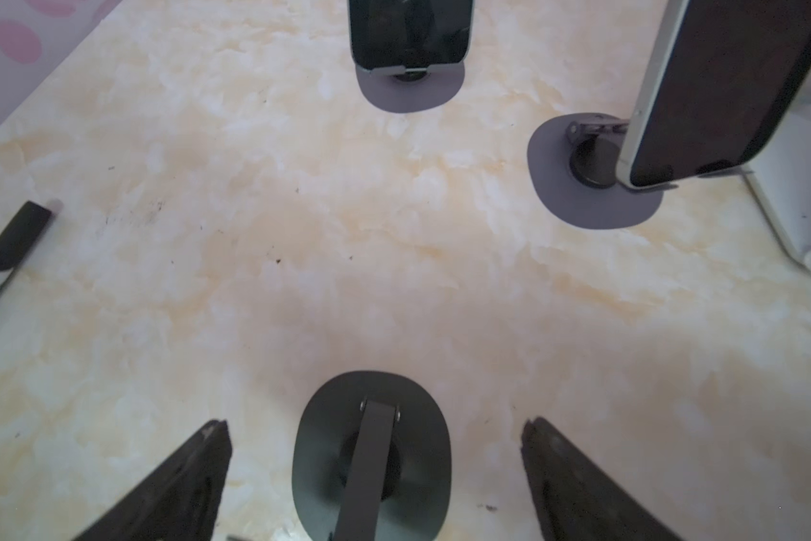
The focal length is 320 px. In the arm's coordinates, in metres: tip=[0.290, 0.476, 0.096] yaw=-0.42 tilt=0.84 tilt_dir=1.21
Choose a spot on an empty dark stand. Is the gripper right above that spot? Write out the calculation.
Empty dark stand: pixel (371, 455)
Going straight down, the gripper lands at: (384, 418)
Error right in the image ≈ -0.006 m
Error up in the image ≈ -0.015 m
Image right, in the arm's axes = (cos(yaw), sin(yaw)) = (cos(-0.42), sin(-0.42)) = (0.913, -0.408)
Image up, in the arm's axes = (-sin(yaw), cos(yaw)) = (0.408, 0.913)
Move = error right × image right + error up × image up = -0.006 × (0.913, -0.408) + (-0.015) × (0.408, 0.913) = (-0.012, -0.011) m
Target = tip + move = (0.290, 0.476) + (-0.012, -0.011) = (0.278, 0.465) m
Length of the move = √((-0.012)² + (-0.011)²) = 0.016 m
Lined up (within 0.02 m)? 0.016 < 0.02, so yes
